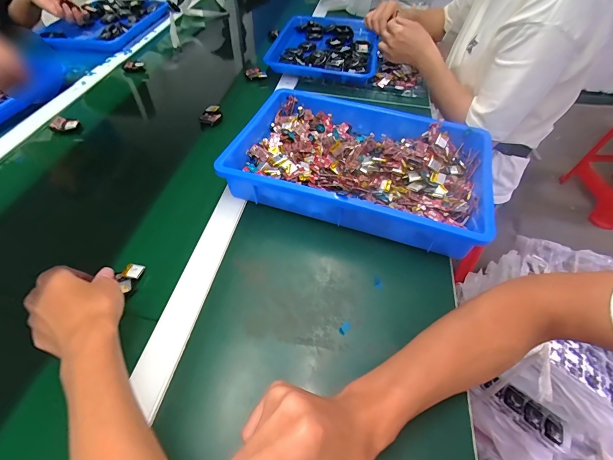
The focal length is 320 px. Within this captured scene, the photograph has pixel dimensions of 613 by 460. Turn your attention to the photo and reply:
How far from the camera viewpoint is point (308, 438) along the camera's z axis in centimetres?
21.4

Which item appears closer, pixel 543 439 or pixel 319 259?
pixel 319 259

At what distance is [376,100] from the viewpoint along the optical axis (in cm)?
70.0

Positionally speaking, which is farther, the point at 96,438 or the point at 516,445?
the point at 516,445

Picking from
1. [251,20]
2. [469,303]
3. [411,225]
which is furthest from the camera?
[251,20]

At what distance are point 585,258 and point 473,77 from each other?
0.765m

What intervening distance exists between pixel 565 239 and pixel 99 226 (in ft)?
6.498

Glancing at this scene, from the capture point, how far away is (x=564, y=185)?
4.986 ft

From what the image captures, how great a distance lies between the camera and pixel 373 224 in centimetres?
42.9

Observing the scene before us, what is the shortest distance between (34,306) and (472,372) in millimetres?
413

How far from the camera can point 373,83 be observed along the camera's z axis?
2.388 feet

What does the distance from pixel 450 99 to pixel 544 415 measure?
0.707 m

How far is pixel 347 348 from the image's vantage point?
13.90 inches

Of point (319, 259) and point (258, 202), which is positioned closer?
point (319, 259)

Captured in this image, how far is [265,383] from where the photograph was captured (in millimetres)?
334

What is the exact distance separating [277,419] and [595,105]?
2601mm

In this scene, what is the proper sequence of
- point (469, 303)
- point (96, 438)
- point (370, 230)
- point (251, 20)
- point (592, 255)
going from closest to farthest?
point (96, 438) → point (469, 303) → point (370, 230) → point (592, 255) → point (251, 20)

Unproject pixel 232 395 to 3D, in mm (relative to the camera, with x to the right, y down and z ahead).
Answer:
(-74, 167, 326)

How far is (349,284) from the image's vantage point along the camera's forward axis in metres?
0.406

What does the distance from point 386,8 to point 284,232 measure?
0.627 m

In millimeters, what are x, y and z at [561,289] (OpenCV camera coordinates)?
(256, 60, 326)

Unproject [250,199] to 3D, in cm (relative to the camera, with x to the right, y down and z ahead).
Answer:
(-8.4, -4.5, 48.4)

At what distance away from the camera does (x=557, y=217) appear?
4.598 feet
